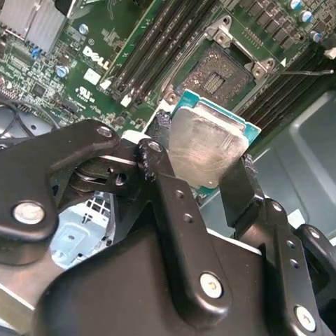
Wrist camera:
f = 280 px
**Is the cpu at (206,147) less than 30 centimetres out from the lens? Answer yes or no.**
yes

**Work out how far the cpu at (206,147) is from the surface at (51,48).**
~19.0 centimetres

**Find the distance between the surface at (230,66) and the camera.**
Roughly 25.0 centimetres.

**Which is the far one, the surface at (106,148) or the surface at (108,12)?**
Probably the surface at (108,12).

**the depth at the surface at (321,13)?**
The depth is 22.5 centimetres.

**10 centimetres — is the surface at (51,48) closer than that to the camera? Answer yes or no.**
no

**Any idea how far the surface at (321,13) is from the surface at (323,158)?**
The distance is about 12.2 centimetres.

